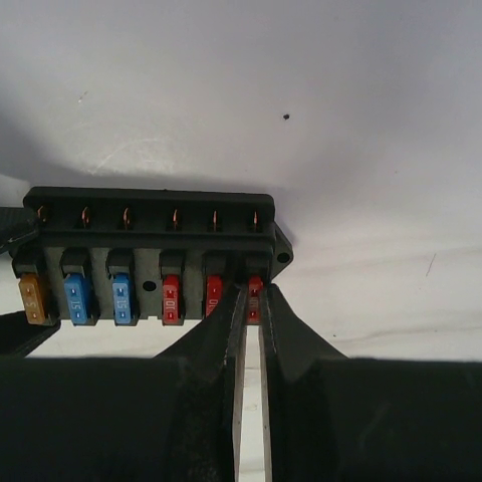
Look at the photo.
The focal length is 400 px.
sensor-to-small red fuse at [255, 283] distance: 15 cm.
